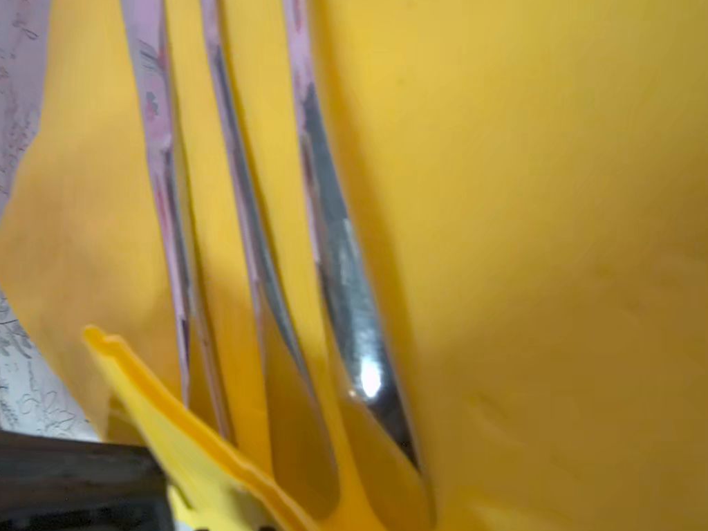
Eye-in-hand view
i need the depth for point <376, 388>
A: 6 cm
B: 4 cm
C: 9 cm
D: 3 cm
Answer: C: 9 cm
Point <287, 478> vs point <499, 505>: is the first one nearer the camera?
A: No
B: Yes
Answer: A: No
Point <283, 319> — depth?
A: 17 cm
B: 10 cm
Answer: B: 10 cm
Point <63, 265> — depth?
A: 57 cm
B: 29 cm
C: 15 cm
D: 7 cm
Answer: C: 15 cm
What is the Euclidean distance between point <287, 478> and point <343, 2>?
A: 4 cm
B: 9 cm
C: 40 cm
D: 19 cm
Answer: B: 9 cm
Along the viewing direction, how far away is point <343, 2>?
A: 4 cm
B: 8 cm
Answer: B: 8 cm
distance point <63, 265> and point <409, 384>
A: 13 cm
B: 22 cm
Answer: A: 13 cm
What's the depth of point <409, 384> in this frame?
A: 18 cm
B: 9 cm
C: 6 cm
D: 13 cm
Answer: B: 9 cm
